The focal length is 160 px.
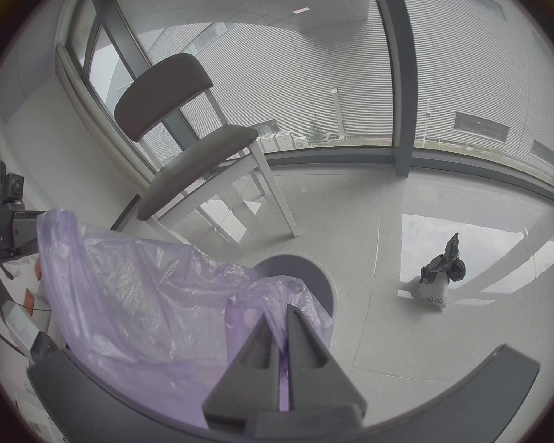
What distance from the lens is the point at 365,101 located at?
58.4cm

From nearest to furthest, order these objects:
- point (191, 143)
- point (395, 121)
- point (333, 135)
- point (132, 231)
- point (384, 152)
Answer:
point (395, 121) < point (384, 152) < point (333, 135) < point (191, 143) < point (132, 231)

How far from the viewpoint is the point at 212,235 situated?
2.874ft

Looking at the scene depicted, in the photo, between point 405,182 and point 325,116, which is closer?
point 405,182

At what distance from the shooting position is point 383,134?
2.185 ft

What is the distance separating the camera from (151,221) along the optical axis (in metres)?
0.349

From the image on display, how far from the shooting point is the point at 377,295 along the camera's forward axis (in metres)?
0.415

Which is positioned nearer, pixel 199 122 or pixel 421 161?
pixel 421 161

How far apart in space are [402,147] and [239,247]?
86.2cm

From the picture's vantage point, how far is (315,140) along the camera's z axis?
34.69 inches

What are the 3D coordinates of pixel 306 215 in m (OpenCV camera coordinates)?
(0.134, -0.026, 0.712)

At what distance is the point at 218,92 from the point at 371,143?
3.180 ft

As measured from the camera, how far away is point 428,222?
0.463m

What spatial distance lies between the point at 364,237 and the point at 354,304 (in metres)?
0.246

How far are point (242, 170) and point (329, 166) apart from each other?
632 mm

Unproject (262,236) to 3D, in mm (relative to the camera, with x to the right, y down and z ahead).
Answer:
(-66, 70, 732)

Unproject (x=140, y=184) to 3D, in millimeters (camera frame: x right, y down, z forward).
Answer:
(-1897, -517, 1795)

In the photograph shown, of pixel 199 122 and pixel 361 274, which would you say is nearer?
pixel 361 274

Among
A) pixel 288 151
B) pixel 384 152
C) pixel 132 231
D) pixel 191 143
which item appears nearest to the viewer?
pixel 384 152

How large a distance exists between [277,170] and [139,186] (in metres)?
2.083

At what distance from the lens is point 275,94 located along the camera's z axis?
0.733 m

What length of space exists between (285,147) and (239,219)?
0.562 metres

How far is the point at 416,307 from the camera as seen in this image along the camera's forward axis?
1.115 ft
